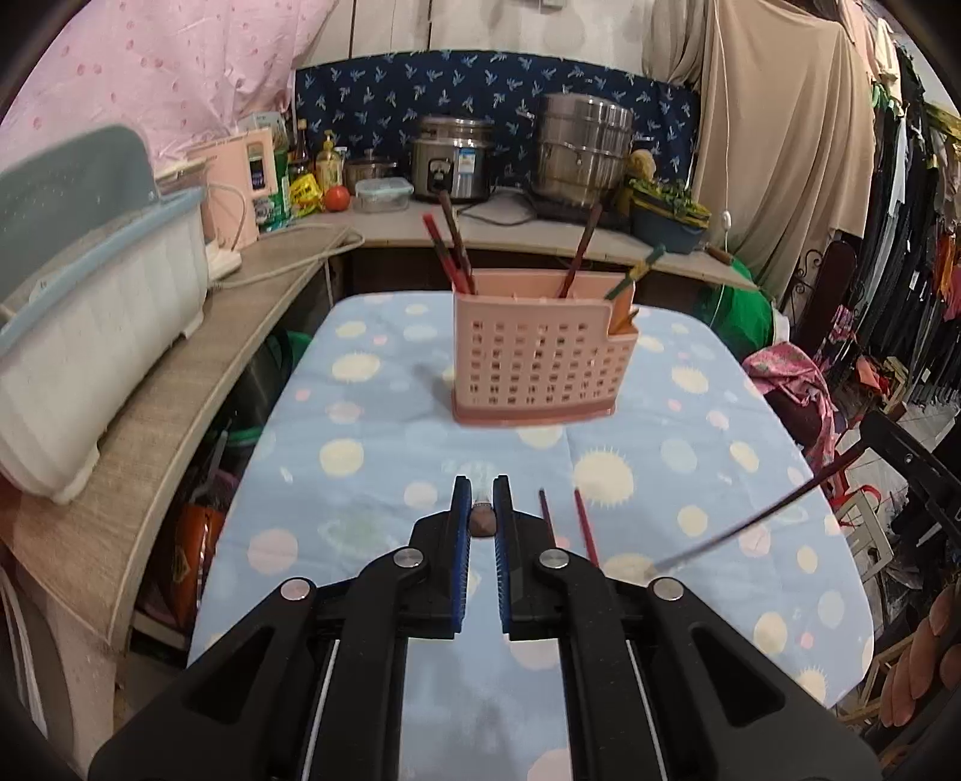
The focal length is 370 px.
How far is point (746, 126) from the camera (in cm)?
77.6
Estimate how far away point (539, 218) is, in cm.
90.8
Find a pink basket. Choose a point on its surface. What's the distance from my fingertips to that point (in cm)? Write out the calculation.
Where the fingertips would meet: pixel (481, 486), depth ≈ 13.1 cm
Pink basket: pixel (539, 359), depth ≈ 33.5 cm
Forward = object depth − fingertip depth = 33.5 − 13.1 = 20.4 cm
Right of the fingertips ≈ 5.3 cm
Down from the fingertips ≈ -6.3 cm
Total distance = √(forward² + right² + down²) = √(20.4² + 5.3² + (-6.3)²) = 22.0 cm
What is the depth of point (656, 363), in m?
0.489
